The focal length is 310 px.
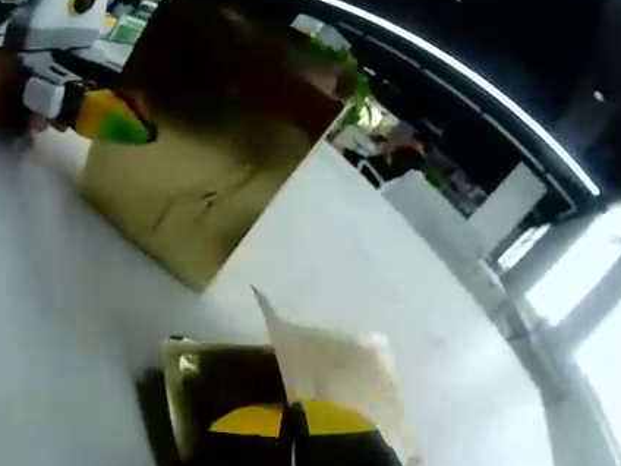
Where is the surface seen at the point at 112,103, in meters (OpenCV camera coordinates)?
(-0.110, -0.077, 0.139)

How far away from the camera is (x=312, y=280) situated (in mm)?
319

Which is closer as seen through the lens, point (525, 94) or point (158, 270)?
point (158, 270)

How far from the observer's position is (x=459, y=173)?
4813 mm

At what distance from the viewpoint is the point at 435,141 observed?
4847 millimetres

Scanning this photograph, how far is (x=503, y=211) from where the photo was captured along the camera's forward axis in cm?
456.3

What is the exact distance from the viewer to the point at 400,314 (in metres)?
0.411

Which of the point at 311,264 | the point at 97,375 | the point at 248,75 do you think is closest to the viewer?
the point at 97,375

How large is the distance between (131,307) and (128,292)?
0.011 meters

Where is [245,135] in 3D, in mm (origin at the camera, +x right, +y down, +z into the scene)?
(-33, -52, 155)

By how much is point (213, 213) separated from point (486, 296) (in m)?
2.954

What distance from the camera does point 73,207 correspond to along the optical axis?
0.170m

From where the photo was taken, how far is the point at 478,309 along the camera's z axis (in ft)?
2.971

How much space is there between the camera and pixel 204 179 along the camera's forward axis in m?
0.167

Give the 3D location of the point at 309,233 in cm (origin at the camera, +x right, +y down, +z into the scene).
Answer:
(-0.1, 0.1, 41.0)

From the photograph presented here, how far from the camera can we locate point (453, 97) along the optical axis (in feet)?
14.555

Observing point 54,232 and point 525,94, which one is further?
point 525,94

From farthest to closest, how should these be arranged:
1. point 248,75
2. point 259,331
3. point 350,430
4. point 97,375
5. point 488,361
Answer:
point 488,361 → point 259,331 → point 248,75 → point 97,375 → point 350,430

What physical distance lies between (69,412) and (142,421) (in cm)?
3.6

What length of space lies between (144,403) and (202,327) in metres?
0.068

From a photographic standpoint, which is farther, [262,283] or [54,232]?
[262,283]

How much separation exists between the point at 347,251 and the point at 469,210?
5086 mm

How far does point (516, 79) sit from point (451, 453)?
3.994 m
